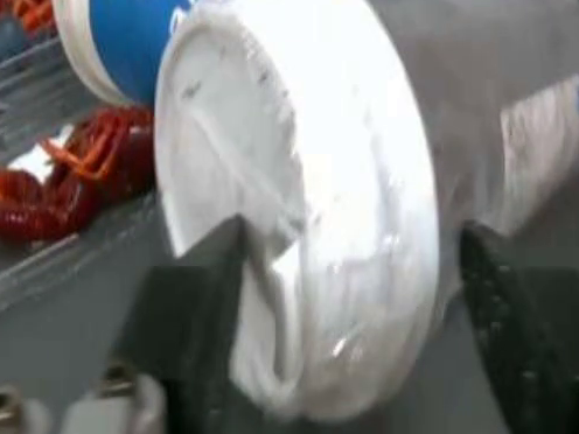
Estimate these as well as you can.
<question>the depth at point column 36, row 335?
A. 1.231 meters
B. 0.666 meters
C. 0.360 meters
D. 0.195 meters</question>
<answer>D</answer>
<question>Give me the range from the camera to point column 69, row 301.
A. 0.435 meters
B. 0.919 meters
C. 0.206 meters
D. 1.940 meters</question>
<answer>C</answer>
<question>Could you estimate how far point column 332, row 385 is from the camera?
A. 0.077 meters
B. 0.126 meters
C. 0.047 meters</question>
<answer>B</answer>
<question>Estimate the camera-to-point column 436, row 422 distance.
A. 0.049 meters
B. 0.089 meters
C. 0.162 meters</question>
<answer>C</answer>
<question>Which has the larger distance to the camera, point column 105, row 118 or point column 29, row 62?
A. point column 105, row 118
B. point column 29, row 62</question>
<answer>B</answer>
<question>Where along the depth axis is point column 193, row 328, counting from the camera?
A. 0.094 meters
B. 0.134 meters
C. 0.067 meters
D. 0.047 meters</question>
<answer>A</answer>
